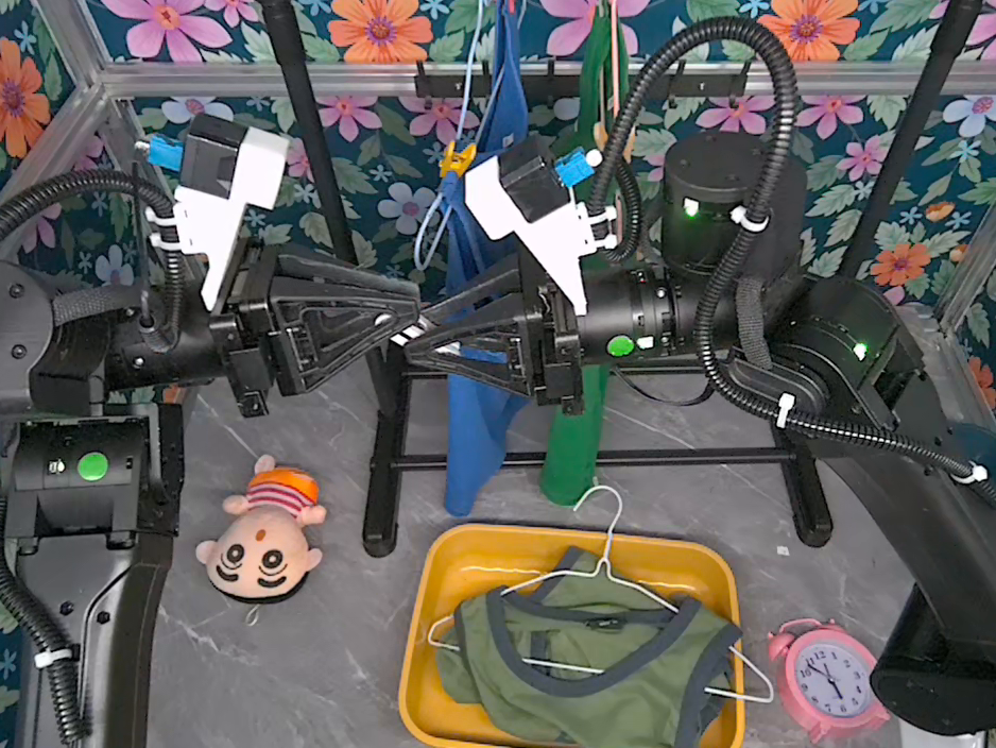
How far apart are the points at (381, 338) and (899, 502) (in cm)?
30.2
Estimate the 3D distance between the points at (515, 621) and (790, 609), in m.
0.333
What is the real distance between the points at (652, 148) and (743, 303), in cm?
70.5
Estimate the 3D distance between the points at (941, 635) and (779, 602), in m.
0.472
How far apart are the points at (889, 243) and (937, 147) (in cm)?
16.8
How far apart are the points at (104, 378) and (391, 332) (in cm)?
14.7
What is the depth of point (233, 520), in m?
0.912
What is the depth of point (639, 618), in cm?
83.7
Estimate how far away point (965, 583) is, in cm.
44.2
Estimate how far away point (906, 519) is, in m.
0.438
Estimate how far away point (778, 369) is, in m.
0.404
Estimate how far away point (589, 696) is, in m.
0.792
